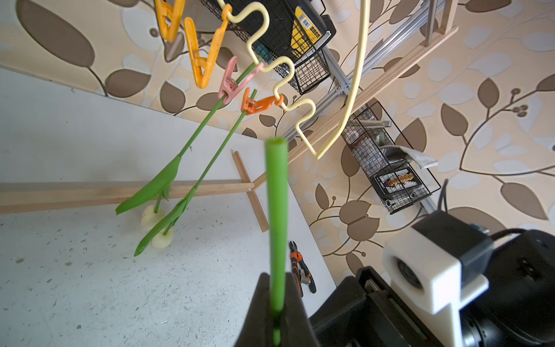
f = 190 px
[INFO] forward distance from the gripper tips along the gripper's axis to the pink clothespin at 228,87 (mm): 179
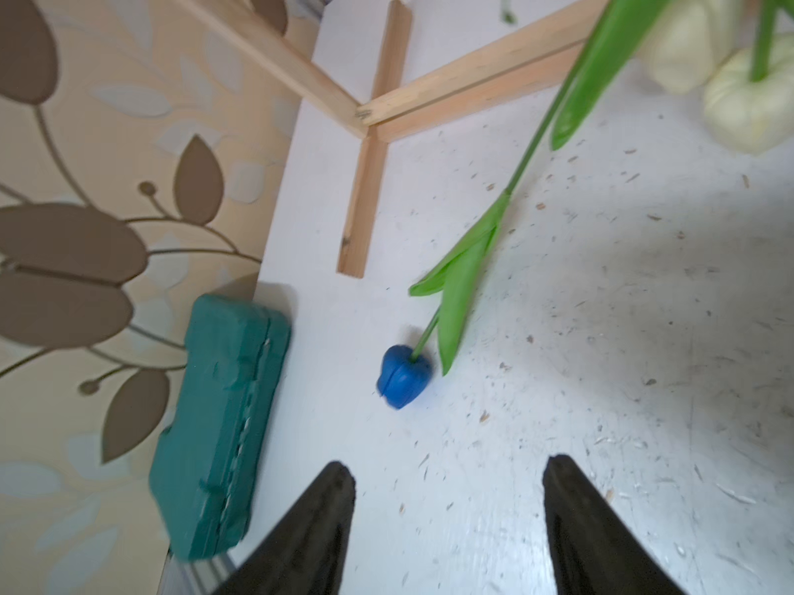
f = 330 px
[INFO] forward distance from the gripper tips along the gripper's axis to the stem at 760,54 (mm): 110
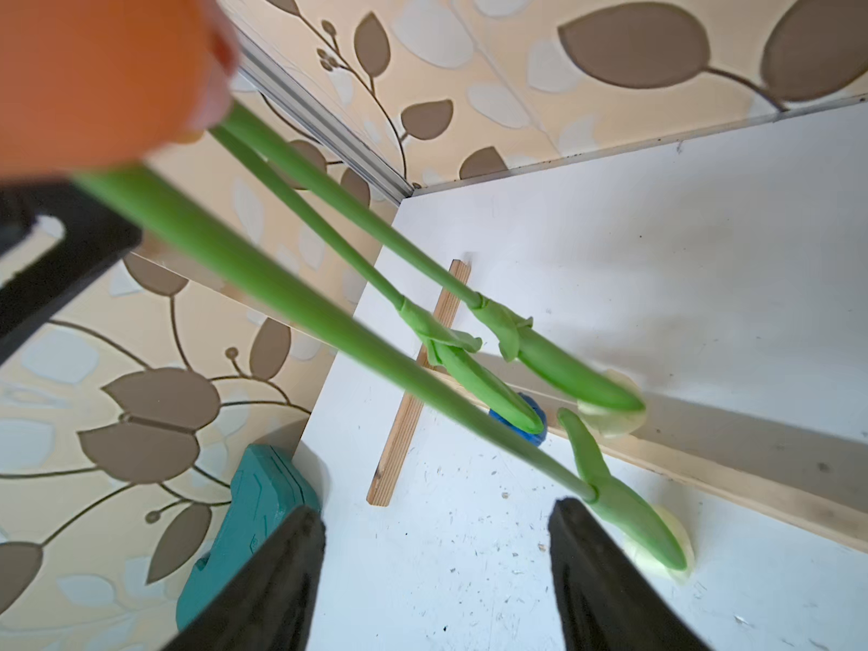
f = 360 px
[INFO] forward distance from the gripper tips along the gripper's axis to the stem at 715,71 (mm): 248
